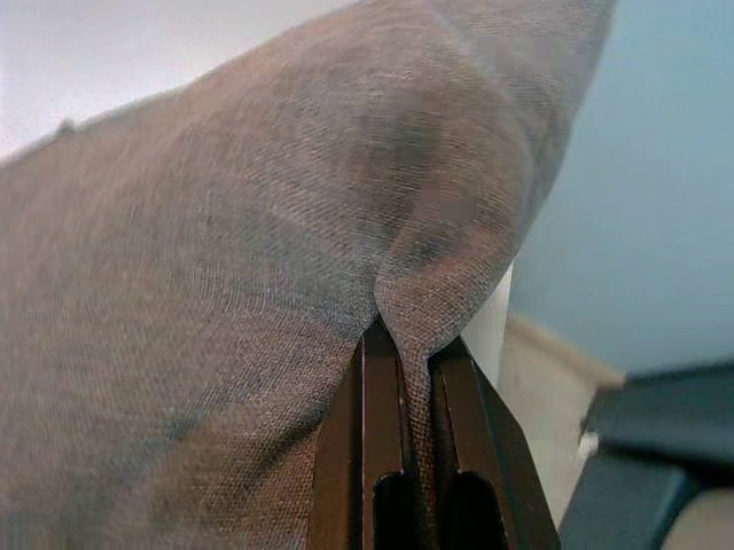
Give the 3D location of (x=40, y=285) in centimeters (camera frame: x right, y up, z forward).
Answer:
(-7.8, -0.4, 11.0)

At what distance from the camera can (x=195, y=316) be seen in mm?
99

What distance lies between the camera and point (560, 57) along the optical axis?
14.1 cm

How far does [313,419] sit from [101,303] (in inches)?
2.08

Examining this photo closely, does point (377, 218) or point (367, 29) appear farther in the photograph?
point (367, 29)

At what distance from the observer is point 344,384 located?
8.1cm

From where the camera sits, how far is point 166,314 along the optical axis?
98 mm

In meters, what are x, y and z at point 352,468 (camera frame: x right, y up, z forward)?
(-0.002, -0.029, 0.067)

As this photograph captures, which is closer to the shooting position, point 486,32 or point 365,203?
point 365,203

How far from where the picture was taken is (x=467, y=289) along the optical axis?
0.293ft

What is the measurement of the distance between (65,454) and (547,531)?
0.288ft

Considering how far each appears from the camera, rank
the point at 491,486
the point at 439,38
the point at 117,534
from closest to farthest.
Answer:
the point at 491,486
the point at 117,534
the point at 439,38

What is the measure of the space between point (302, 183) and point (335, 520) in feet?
0.232

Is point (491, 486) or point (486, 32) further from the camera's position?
point (486, 32)

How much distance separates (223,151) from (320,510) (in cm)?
8.4

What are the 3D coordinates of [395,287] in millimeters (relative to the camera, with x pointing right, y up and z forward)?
(5, -3, 93)

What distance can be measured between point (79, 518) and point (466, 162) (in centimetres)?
10.8

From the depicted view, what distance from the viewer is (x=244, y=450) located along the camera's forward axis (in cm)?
8.6

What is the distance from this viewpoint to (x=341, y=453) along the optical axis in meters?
0.069

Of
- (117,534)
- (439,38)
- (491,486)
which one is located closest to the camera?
(491,486)

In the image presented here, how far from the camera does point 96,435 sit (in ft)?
0.296

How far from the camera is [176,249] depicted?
0.104m

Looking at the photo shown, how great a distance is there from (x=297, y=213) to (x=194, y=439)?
0.051m
